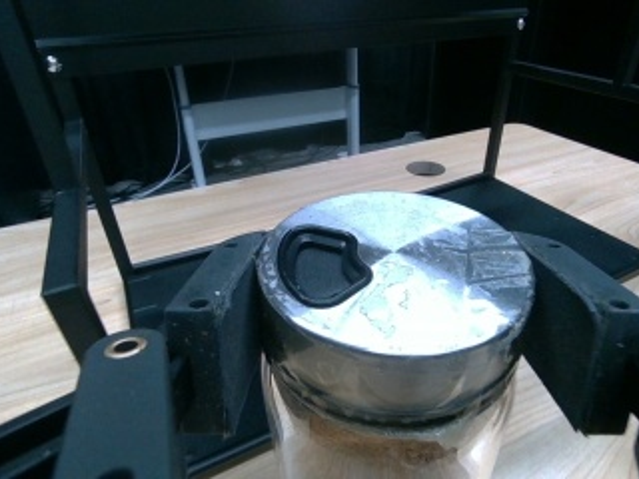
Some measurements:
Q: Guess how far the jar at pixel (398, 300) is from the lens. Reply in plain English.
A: In this image, the depth of the jar at pixel (398, 300) is roughly 2.9 inches.
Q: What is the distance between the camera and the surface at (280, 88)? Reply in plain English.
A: The range from the camera to the surface at (280, 88) is 83.2 inches.
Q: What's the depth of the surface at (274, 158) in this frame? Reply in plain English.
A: The surface at (274, 158) lies at roughly 92.2 inches from the camera.
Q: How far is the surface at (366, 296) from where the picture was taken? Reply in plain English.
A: Along the camera's viewing axis, the surface at (366, 296) is 3.0 inches out.
